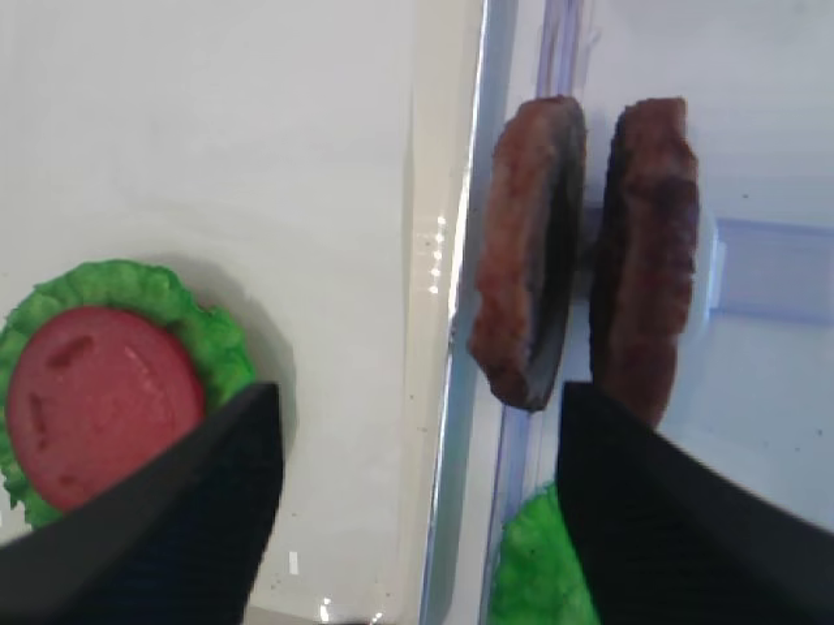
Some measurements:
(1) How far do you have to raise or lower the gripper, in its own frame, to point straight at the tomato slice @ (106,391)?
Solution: down by 5.4 centimetres
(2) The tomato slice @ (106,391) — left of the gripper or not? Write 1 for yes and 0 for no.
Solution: 1
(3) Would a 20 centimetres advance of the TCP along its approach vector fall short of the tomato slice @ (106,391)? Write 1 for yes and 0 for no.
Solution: 0
